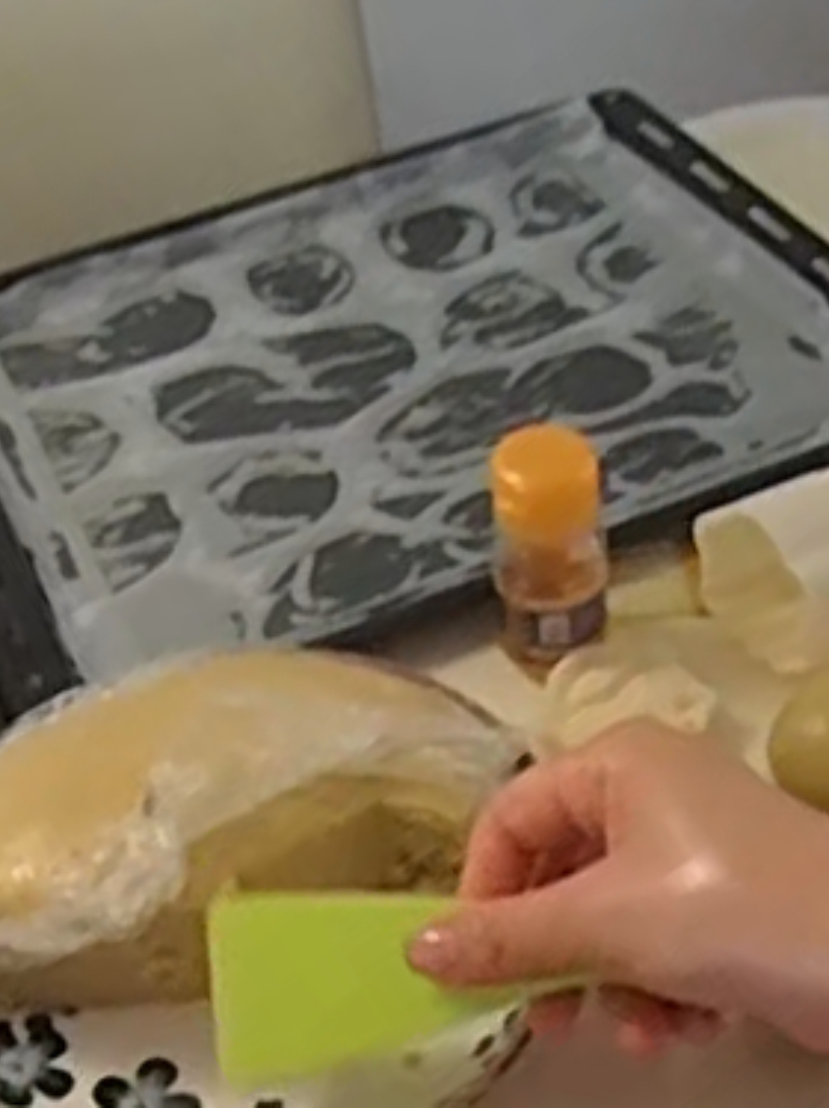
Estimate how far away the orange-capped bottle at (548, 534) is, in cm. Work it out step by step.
Opposite edges: (535, 423), (551, 667)
True span ≈ 8.2 cm
Apparent span = √((551 - 535)² + (667 - 423)²) = 245 px
Focal length ≈ 1720 px
Depth = focal length · true span / apparent span = 1720 · 8.2 / 245 = 57.6 cm
